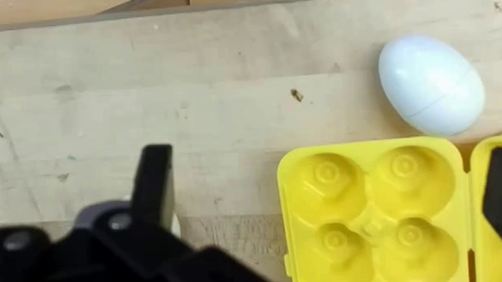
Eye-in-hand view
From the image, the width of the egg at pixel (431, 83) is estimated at 4.3 centimeters.
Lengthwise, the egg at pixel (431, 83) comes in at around 6.1 centimeters.
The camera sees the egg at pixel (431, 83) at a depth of 29.9 centimeters.
